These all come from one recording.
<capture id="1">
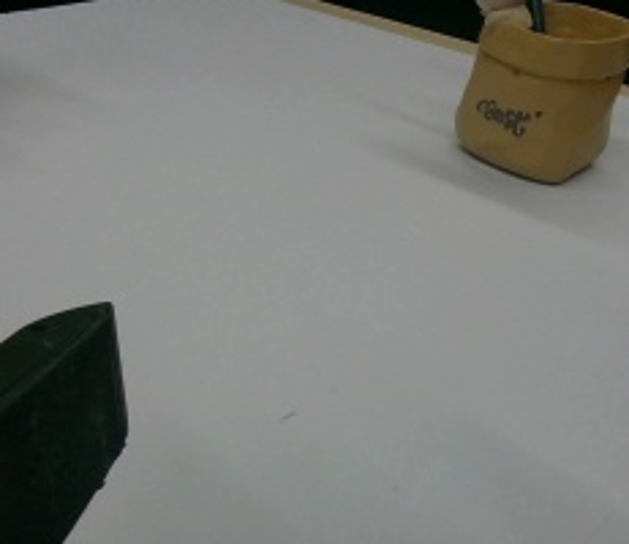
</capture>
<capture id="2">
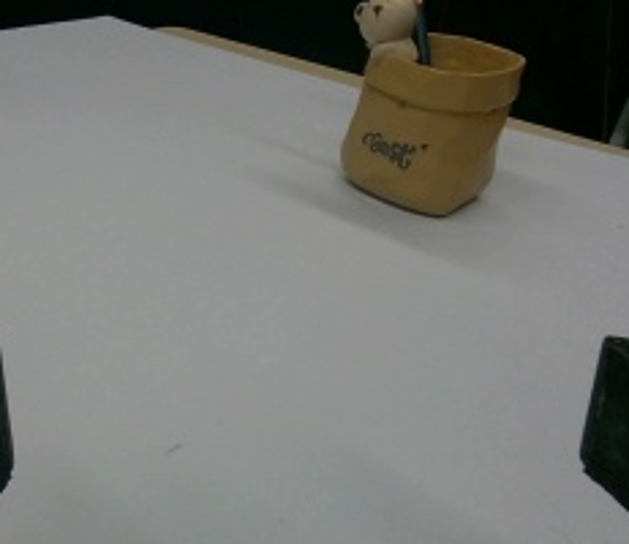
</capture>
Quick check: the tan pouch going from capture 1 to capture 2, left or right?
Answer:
left
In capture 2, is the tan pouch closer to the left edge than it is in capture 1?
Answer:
yes
